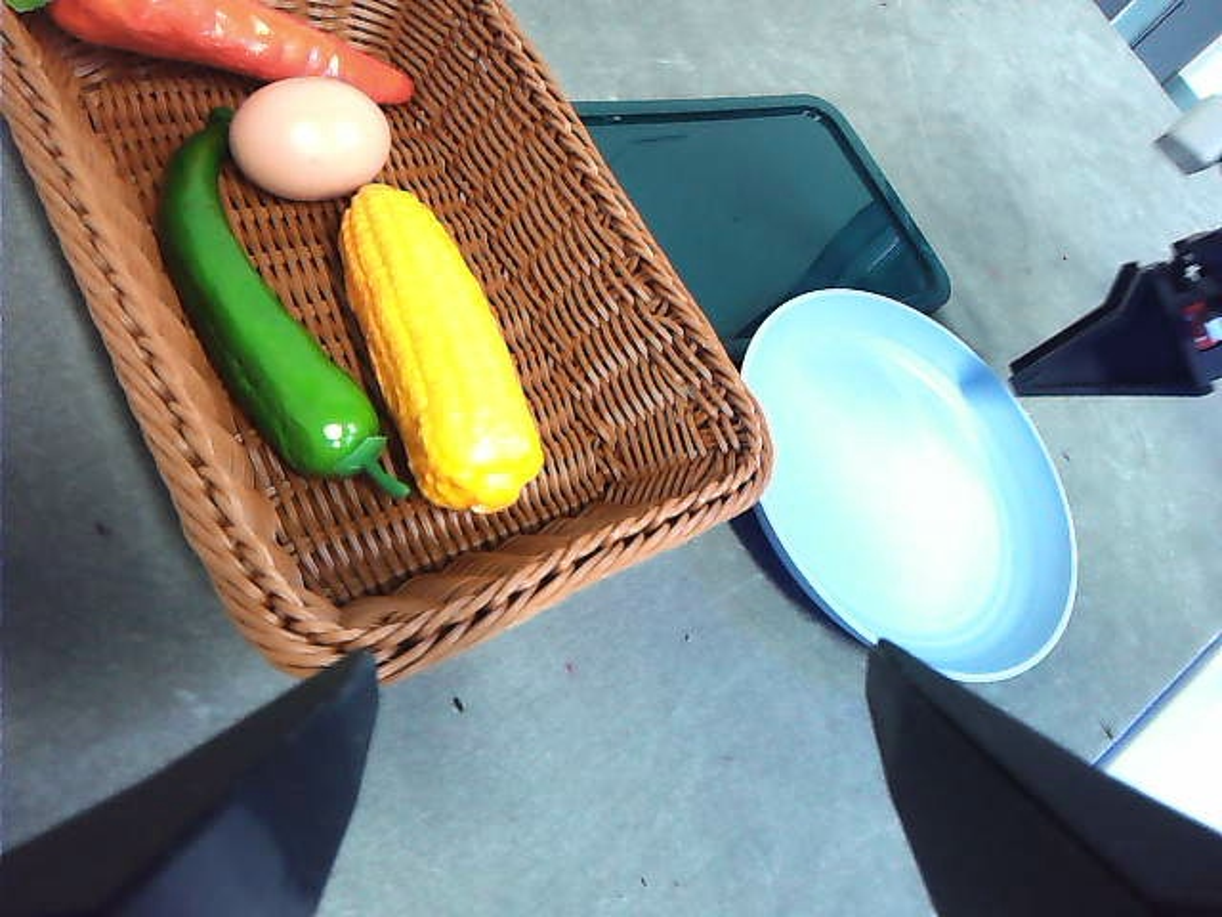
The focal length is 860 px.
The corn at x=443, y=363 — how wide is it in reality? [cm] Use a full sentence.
The real width of the corn at x=443, y=363 is roughly 4.5 centimeters.

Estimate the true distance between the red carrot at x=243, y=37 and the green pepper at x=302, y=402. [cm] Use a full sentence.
The green pepper at x=302, y=402 lies at a distance from the red carrot at x=243, y=37 of about 14.6 centimeters.

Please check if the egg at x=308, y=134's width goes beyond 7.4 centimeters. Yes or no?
no

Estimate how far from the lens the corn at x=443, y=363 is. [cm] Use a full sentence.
In camera coordinates, the corn at x=443, y=363 has a depth of 28.6 centimeters.

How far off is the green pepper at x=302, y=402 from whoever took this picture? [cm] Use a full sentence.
By my estimate, the green pepper at x=302, y=402 is 27.5 centimeters from the camera.

